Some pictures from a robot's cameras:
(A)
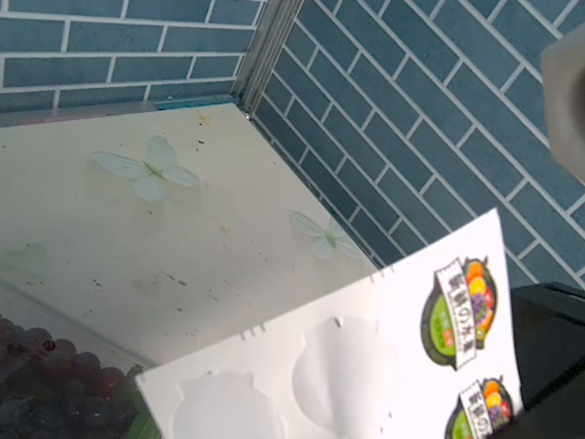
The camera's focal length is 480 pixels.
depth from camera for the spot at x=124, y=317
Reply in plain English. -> The camera is 0.458m from the spot at x=124, y=317.
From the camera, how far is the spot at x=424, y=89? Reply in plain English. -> 0.650m or so.
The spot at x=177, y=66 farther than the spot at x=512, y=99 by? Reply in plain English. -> Estimated 0.126m.
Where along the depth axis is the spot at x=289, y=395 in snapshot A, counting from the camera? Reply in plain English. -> Somewhere near 0.089m.
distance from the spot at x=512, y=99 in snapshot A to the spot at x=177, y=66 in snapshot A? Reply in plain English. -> approx 0.439m
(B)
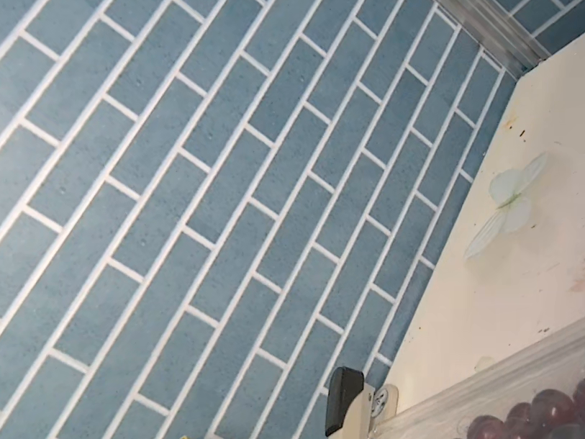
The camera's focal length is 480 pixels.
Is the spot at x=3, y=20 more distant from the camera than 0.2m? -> yes
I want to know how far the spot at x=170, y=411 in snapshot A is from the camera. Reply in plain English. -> It's about 0.084m away.
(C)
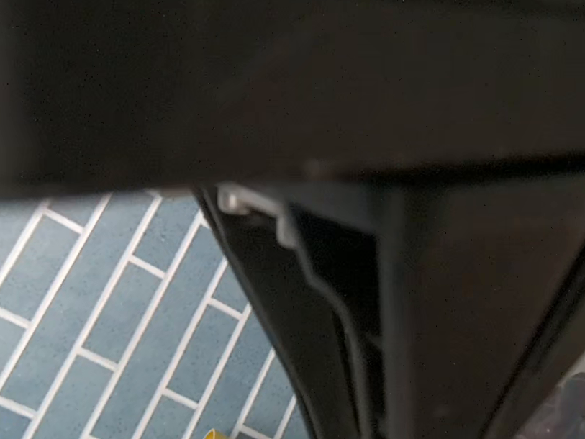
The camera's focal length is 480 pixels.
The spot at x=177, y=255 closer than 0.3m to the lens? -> no
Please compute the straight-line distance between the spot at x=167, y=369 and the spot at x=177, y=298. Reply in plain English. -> approx 0.064m
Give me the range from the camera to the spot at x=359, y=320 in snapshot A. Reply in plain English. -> It's 0.093m away.
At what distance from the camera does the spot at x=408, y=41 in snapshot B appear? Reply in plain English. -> I'd estimate 0.609m.
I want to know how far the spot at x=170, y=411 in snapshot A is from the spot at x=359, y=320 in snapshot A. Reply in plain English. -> Roughly 0.038m.
